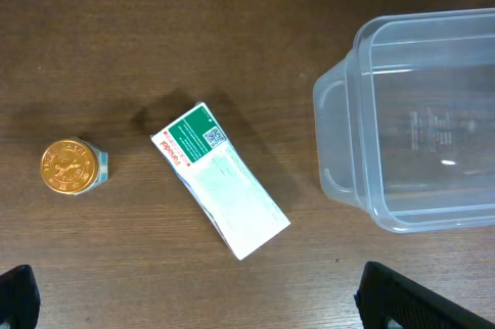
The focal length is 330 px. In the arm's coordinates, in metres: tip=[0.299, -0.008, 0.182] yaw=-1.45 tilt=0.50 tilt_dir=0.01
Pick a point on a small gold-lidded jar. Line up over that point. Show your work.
Small gold-lidded jar: at (74, 161)
Going straight down, the gripper lands at: (187, 211)
Offset right in the image ≈ -0.081 m
Offset up in the image ≈ 0.040 m
Image right, in the arm's axes = (cos(yaw), sin(yaw)) = (cos(-1.45), sin(-1.45)) = (0.121, -0.993)
Image up, in the arm's axes = (-sin(yaw), cos(yaw)) = (0.993, 0.121)
Move = offset right × image right + offset up × image up = -0.081 × (0.121, -0.993) + 0.040 × (0.993, 0.121) = (0.030, 0.085) m
Target = tip + move = (0.299, -0.008) + (0.030, 0.085) = (0.329, 0.077) m
Length of the move = √(0.030² + 0.085²) = 0.090 m
Already lined up (within 0.02 m)? 0.090 ≥ 0.02, so no
